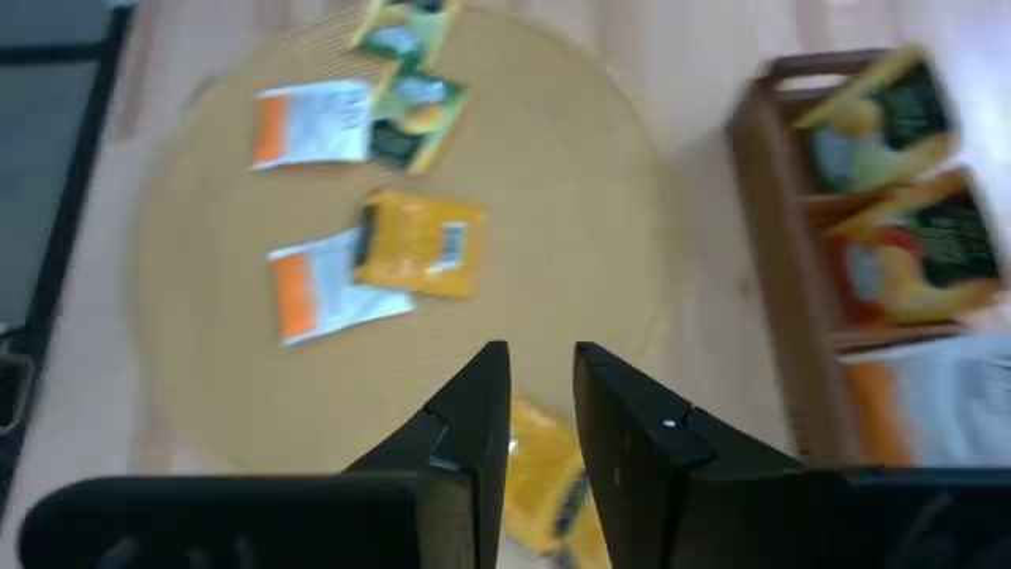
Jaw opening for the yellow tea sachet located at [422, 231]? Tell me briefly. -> Close to 0.076 metres.
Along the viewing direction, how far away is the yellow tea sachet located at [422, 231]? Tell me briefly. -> I'd say 0.333 metres.
